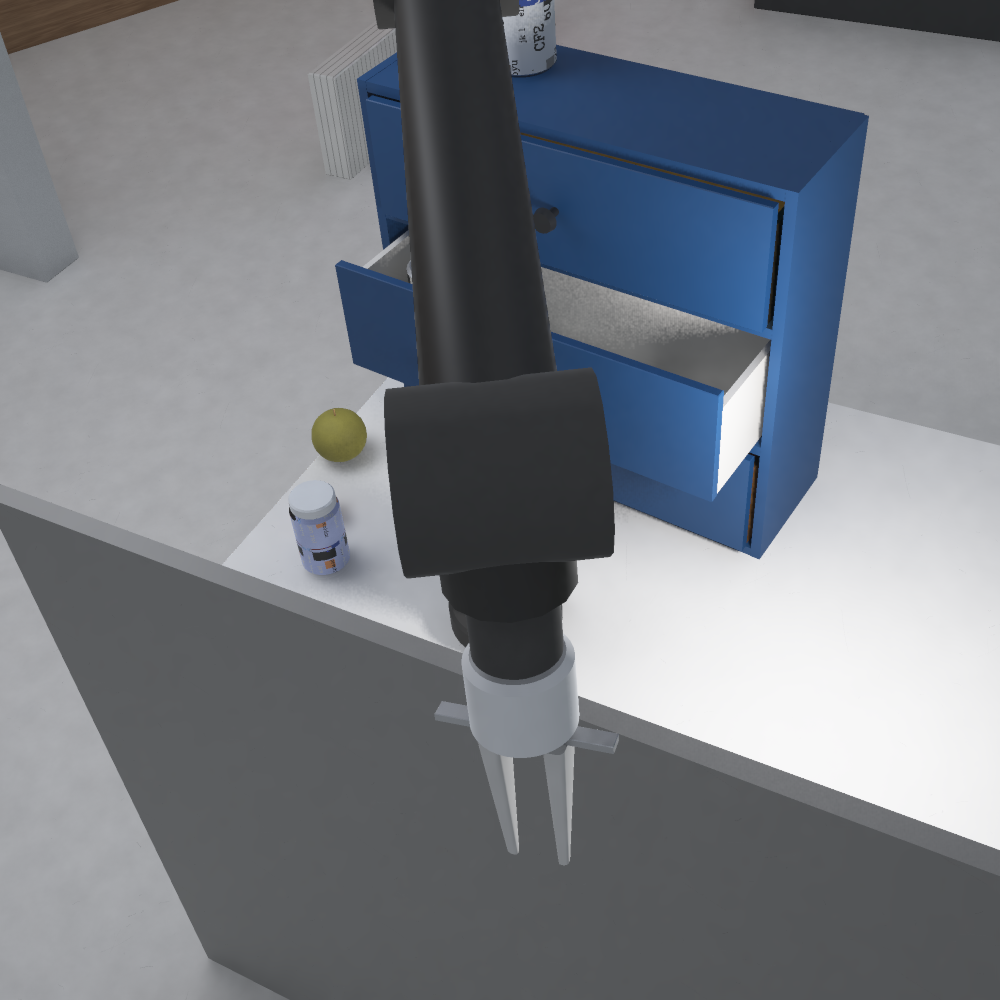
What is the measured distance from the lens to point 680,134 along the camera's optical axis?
127.9 cm

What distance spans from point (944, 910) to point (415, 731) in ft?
1.480

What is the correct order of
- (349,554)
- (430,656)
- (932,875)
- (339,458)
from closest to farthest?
(932,875), (430,656), (349,554), (339,458)

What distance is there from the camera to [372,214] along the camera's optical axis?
3.322 meters

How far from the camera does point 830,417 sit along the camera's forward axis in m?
1.705

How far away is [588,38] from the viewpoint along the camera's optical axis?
399.2 cm

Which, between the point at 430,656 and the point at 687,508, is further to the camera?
the point at 687,508

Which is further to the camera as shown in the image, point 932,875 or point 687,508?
point 687,508

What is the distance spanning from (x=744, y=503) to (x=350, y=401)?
57.25 inches

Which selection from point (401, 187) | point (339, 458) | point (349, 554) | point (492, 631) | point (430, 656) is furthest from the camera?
point (339, 458)

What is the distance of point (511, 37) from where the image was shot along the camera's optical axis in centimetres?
136.0

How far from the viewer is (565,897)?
1.188m

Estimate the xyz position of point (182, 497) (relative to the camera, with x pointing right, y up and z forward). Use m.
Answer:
(-0.645, 0.005, 2.583)

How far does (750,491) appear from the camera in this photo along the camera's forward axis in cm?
146.2

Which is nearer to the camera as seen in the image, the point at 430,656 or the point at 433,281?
the point at 433,281

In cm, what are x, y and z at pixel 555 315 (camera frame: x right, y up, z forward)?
(6.8, 22.7, 156.5)

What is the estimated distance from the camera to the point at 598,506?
2.051 feet

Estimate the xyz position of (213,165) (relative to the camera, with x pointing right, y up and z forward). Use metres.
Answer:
(-0.805, 0.939, 3.569)

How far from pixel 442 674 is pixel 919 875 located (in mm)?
388

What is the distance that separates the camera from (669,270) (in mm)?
1315

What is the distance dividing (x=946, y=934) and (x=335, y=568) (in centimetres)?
84.4

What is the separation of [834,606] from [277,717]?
65.4 cm

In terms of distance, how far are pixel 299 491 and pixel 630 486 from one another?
402mm
